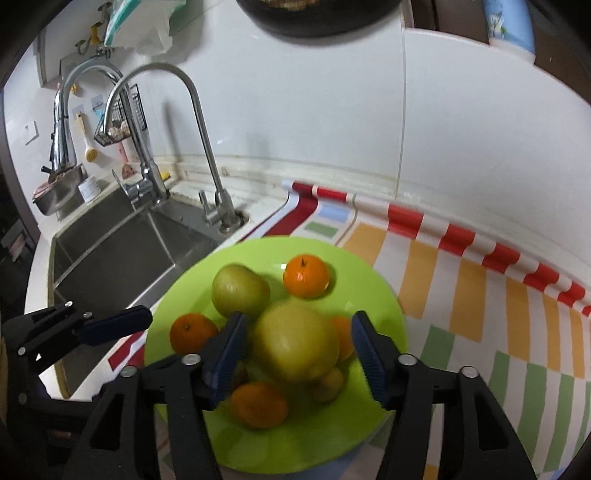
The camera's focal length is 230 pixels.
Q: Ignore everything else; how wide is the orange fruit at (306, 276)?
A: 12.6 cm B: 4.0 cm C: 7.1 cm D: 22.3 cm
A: B
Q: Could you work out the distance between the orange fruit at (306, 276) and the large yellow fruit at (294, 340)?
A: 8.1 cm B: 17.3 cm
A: A
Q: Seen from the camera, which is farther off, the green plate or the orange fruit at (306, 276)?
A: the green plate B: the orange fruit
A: B
